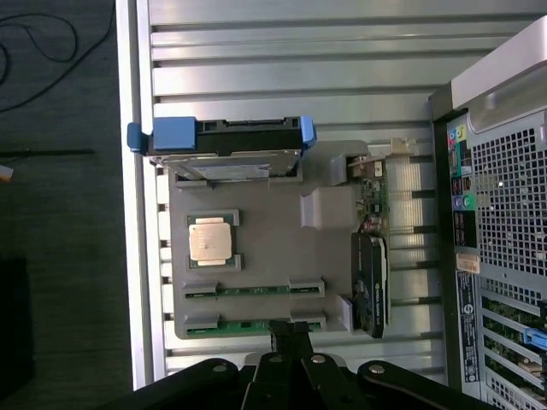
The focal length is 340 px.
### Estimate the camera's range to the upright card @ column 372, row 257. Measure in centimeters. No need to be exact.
29

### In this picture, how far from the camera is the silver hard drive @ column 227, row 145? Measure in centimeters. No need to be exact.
22

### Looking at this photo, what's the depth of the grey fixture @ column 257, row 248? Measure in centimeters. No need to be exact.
36

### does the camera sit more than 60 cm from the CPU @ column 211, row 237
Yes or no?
No.

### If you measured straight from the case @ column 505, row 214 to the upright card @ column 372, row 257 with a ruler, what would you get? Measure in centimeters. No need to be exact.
12

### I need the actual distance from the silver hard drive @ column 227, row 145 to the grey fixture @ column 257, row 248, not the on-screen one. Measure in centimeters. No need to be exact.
17

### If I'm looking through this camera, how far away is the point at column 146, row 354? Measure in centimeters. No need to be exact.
37

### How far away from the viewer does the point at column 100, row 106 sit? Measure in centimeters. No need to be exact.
122

